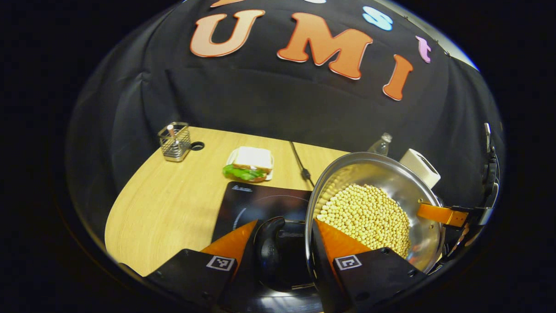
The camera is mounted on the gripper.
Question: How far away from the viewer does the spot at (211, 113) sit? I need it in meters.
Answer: 0.600

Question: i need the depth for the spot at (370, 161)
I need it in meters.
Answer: 0.222

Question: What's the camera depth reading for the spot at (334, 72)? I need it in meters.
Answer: 0.481

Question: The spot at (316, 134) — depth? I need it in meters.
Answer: 0.704

